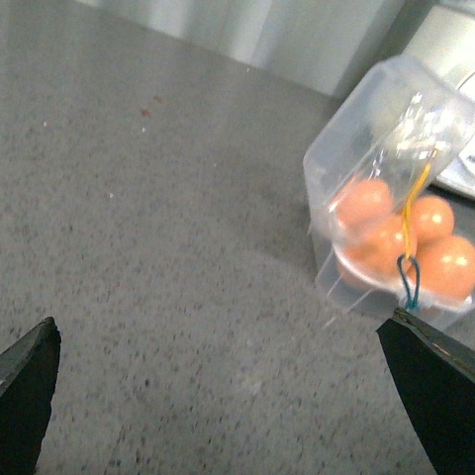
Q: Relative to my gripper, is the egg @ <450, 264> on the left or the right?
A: Right.
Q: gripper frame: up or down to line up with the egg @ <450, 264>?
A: Down.
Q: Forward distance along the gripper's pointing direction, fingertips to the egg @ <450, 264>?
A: About 11.6 cm.
